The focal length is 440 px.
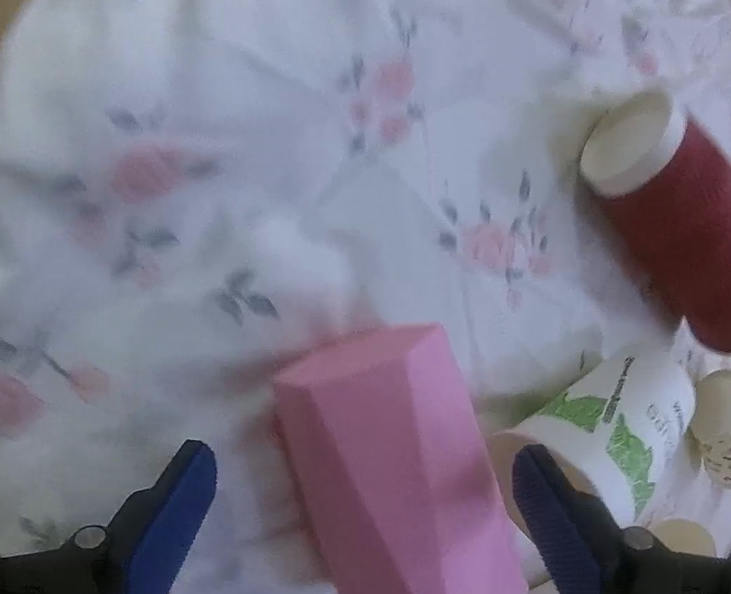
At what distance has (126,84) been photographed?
94 mm

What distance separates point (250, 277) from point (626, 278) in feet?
0.58

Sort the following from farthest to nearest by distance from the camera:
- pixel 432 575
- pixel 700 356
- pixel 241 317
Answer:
pixel 700 356 → pixel 241 317 → pixel 432 575

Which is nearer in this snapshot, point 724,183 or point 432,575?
point 432,575

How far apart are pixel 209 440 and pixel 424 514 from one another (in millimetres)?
69

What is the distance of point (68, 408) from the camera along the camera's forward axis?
0.11m

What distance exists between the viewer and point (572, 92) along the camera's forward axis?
176mm

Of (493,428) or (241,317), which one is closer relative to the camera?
(241,317)

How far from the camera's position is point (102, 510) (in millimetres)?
103

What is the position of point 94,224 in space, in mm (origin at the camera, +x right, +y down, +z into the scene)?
(-76, -22, 106)

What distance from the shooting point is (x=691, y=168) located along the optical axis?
0.435 feet

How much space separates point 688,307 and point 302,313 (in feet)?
0.60

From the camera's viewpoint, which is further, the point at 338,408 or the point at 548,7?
the point at 548,7

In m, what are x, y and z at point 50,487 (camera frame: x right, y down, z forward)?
(-0.095, 0.055, 0.097)

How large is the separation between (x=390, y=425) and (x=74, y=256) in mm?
99

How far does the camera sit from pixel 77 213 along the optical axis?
100 mm

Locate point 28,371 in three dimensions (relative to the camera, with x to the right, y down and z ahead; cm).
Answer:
(-9.9, 1.9, 9.9)

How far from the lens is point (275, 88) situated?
0.12 meters

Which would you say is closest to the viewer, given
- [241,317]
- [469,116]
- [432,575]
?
[432,575]

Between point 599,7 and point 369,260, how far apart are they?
0.21 m

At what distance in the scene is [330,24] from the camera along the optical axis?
11.6 cm

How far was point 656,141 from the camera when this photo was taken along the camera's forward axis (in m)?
0.14
